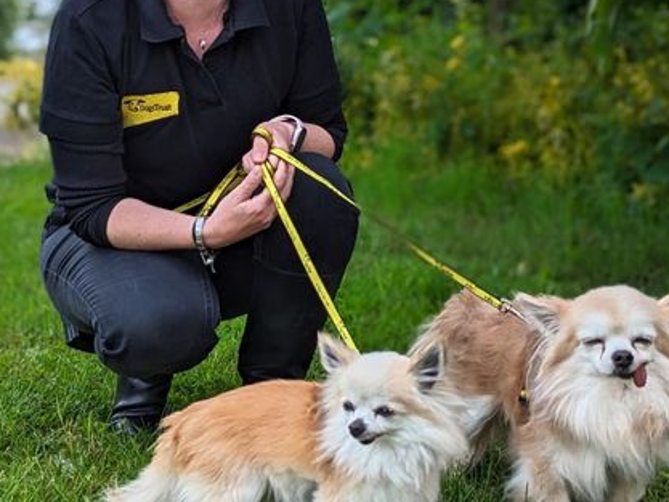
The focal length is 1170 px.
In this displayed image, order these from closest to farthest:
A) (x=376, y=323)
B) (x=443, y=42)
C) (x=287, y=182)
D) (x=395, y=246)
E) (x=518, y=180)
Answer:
1. (x=287, y=182)
2. (x=376, y=323)
3. (x=395, y=246)
4. (x=518, y=180)
5. (x=443, y=42)

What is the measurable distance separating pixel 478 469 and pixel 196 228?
1.04 metres

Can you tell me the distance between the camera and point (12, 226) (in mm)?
6754

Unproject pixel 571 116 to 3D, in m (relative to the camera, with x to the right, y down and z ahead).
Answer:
(1.40, -0.80, 7.01)

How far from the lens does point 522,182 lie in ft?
22.9

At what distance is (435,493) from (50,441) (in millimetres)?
1378

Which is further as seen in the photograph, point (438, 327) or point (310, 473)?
point (438, 327)

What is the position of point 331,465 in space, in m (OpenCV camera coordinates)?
(-0.01, 0.45, 2.49)

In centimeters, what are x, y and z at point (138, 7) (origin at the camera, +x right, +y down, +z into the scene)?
(-54, -67, 317)

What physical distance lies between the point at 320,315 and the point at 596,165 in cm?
358

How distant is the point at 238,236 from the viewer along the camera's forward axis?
3129 mm

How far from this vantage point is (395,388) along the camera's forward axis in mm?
2407

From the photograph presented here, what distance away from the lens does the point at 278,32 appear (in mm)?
3318

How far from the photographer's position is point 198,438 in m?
2.62

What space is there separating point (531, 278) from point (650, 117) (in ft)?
4.35

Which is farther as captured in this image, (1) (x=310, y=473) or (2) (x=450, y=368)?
(2) (x=450, y=368)

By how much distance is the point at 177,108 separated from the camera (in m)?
3.22

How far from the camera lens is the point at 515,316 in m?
3.10

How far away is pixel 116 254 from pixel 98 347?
260mm

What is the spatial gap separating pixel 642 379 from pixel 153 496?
3.72ft

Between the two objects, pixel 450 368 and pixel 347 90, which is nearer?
pixel 450 368

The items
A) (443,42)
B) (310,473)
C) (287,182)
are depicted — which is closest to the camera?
(310,473)

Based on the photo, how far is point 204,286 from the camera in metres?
3.24
